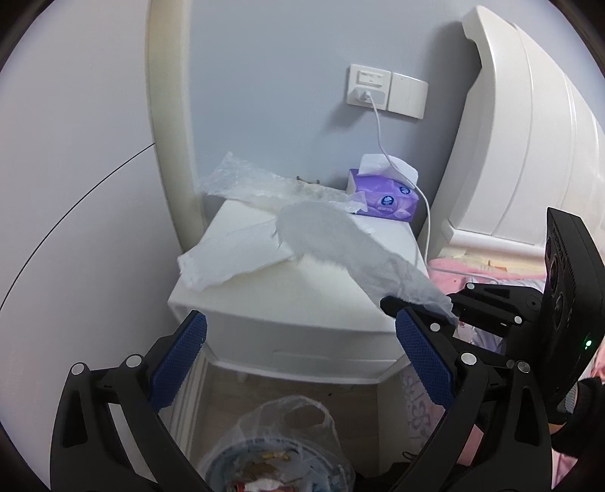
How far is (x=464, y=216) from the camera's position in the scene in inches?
14.43

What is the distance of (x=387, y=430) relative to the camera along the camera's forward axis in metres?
0.48

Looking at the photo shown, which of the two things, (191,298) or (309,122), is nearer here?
(191,298)

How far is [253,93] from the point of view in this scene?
15.56 inches

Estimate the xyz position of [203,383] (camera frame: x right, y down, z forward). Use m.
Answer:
(-0.297, 0.423, 0.586)

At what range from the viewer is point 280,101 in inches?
16.04

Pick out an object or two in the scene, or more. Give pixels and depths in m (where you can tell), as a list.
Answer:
- white headboard (529, 132)
- white paper sheet (235, 257): 0.295 m
- bagged trash bin (280, 454)
- purple tissue box (386, 193): 0.413 m
- crinkled clear wrapper (257, 184)
- white charger cable (379, 130)

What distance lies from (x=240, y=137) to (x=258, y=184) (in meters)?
0.12

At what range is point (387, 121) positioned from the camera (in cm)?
41.7

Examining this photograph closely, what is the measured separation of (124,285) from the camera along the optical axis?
0.34 m

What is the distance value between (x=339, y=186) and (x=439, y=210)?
0.24 m

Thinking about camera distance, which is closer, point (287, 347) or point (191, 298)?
point (191, 298)

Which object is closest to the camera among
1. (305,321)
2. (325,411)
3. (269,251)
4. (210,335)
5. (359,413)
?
(305,321)

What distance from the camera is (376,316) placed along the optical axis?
28.2 cm

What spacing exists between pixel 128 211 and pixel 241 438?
46.0cm

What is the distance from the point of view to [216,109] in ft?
1.36

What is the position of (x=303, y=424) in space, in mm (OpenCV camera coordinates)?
(8, 384, 400)

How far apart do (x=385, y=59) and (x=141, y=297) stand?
0.69 metres
